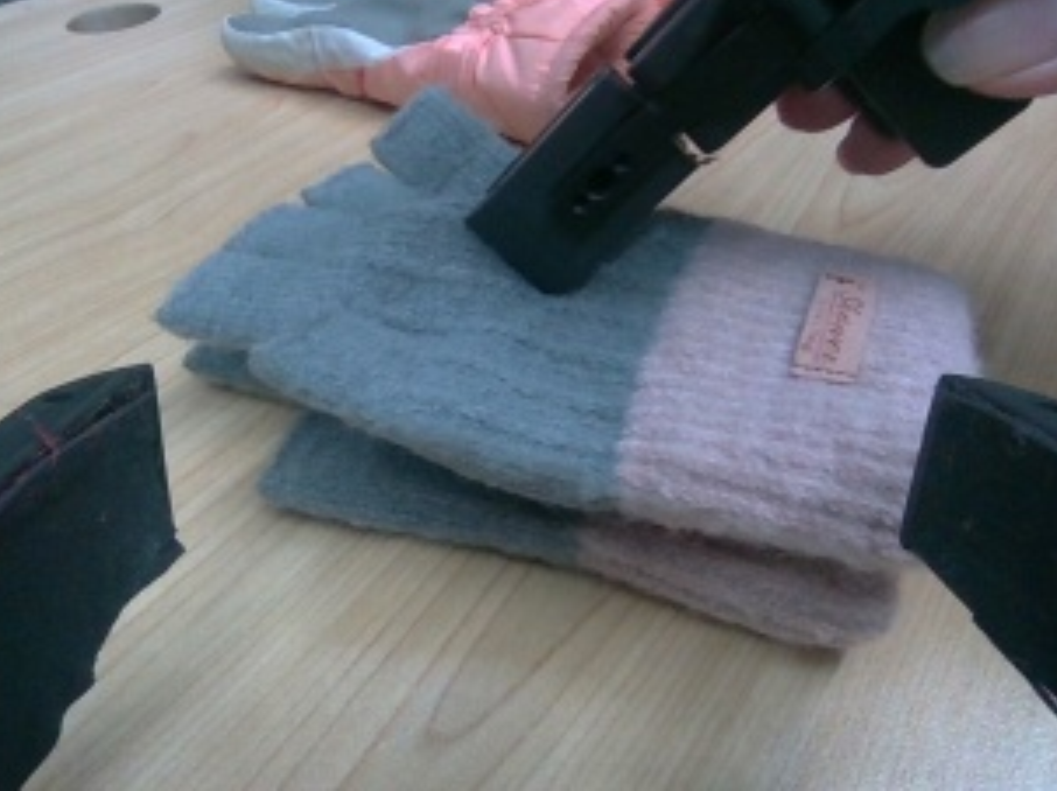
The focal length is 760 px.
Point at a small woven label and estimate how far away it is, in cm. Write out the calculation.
Location: (838, 316)
Edge pixels: (806, 321), (867, 336)
Apparent size = √((867 - 806)² + (336 - 321)²) = 63 px
Actual size ≈ 1.0 cm
Distance from the camera = focal length · actual size / apparent size = 760 · 1.0 / 63 = 12.1 cm
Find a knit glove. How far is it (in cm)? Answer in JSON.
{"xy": [607, 397], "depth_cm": 13.1}
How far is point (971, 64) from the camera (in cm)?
11.2
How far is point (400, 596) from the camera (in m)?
0.142
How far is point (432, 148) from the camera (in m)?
0.184
